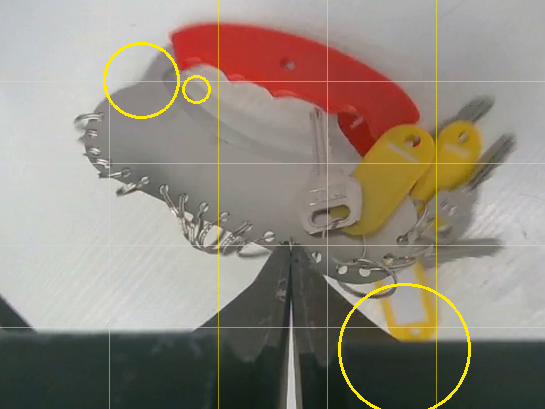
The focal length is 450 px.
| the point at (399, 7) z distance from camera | 0.18 m |
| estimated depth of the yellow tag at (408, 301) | 0.20 m |
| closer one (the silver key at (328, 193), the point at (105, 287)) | the silver key at (328, 193) |
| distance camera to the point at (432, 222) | 0.16 m |
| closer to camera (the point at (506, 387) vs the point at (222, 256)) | the point at (506, 387) |
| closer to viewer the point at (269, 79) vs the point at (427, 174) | the point at (427, 174) |
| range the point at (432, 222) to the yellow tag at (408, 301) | 0.06 m |
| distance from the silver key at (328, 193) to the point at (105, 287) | 0.15 m |
